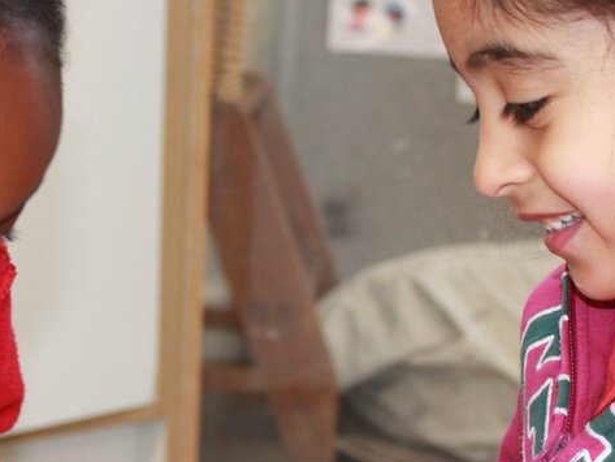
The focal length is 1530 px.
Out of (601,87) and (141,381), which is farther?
(141,381)

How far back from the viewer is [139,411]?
2.03m

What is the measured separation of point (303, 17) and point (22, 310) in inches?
20.2

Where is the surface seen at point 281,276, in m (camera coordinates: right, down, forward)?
(-0.03, 0.06, 2.02)

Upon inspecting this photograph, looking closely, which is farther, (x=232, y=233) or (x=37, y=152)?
(x=232, y=233)

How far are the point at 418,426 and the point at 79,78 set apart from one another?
589mm

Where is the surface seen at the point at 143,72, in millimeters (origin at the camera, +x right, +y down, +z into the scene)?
(-206, -199, 1923)

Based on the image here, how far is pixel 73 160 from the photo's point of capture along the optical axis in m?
1.85

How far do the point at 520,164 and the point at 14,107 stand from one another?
8.9 inches

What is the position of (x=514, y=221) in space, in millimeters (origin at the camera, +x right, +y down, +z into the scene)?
(108, -4, 813)

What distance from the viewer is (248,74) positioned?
2.02m

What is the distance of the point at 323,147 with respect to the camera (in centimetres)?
194

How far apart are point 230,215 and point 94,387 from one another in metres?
0.30

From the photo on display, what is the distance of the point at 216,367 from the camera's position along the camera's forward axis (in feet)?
6.80

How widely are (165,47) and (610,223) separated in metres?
1.34

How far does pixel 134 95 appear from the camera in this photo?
192 cm

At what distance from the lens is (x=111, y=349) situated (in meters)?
1.94

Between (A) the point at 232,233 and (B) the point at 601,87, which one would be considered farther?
(A) the point at 232,233

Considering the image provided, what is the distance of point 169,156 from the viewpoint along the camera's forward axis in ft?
6.51

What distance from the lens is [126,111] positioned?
1909 millimetres

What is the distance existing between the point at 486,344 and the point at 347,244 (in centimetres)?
23
